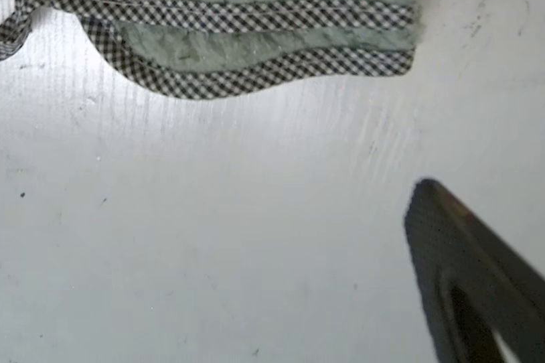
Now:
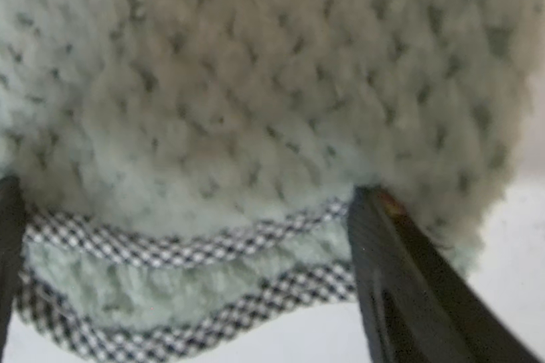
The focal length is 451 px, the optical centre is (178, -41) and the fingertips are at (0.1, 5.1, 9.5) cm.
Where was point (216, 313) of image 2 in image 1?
[252, 67]
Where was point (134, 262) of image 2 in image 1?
[201, 28]
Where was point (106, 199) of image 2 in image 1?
out of view
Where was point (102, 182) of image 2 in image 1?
out of view
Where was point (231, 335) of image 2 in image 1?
[261, 86]
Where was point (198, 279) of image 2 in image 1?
[241, 41]
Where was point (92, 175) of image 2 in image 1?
out of view
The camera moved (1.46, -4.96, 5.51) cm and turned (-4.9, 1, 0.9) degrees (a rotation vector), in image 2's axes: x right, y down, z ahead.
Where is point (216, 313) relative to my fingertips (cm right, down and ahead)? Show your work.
Match in image 1: (252, 67)
Lens distortion: small
Corrected for the turn = (252, 67) rotated by (4.9, -1, -0.9) degrees = (244, 26)
Shift in y = 26 − 313 = -287 px
Pixels from centre = 26 − (-41) = 67 px
Depth = (focal length × move down − pixels from centre × move ahead) ÷ shift = (451 × (-4.96) − 67 × 5.51) ÷ (-287) = (-2236.96 − 369.17) ÷ (-287) = -2606.13 ÷ (-287) = 9.1 cm
Right of the camera ≈ 0.8 cm
Down from the camera ≈ 6.7 cm
From the fingertips = (right, down, depth) − fingertips = (0.8, 6.7, 9.1) − (0.1, 5.1, 9.5) = (0.7, 1.6, -0.4) cm
Between the fingers? maybe
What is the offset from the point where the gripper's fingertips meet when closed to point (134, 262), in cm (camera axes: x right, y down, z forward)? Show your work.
Match in image 1: (201, 28)
Lens distortion: small
Corrected for the turn = (201, 28) rotated by (4.9, -1, -0.9) degrees = (194, -11)
Shift in y = -11 − 262 = -273 px
Pixels from centre = -11 − (-41) = 30 px
Depth = (focal length × move down − pixels from centre × move ahead) ÷ shift = (451 × (-4.96) − 30 × 5.51) ÷ (-273) = (-2236.96 − 165.3) ÷ (-273) = -2402.26 ÷ (-273) = 8.8 cm
Right of the camera ≈ -0.9 cm
Down from the camera ≈ 5.5 cm
From the fingertips = (right, down, depth) − fingertips = (-0.9, 5.5, 8.8) − (0.1, 5.1, 9.5) = (-1.0, 0.4, -0.7) cm
Between the fingers? yes
